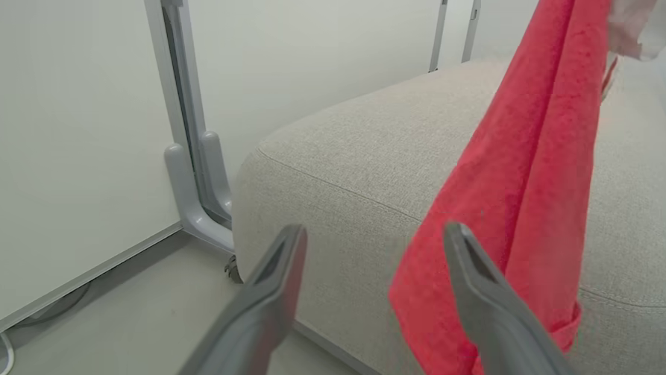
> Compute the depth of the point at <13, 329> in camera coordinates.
0.656 m
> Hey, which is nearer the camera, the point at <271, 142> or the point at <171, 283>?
the point at <271, 142>
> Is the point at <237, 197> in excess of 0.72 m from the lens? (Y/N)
N
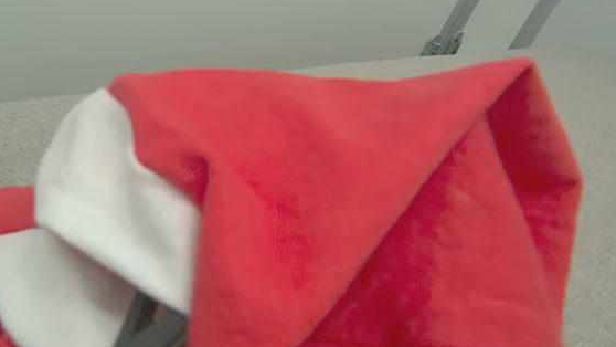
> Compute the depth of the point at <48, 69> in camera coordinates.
0.631 m
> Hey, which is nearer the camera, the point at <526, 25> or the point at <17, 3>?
the point at <17, 3>
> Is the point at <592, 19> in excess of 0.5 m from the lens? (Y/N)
Y
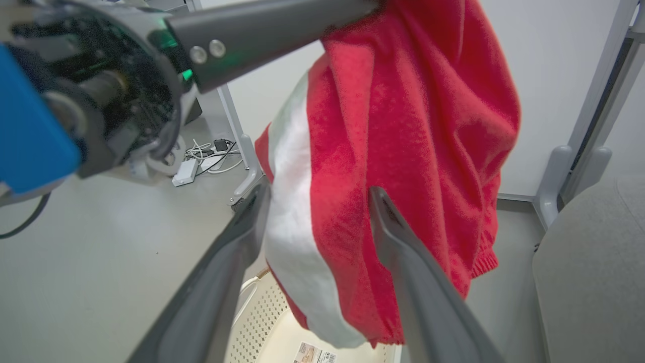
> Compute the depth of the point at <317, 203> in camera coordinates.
0.101 m
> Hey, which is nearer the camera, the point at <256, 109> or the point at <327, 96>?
the point at <327, 96>
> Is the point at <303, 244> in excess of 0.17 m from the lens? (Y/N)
N
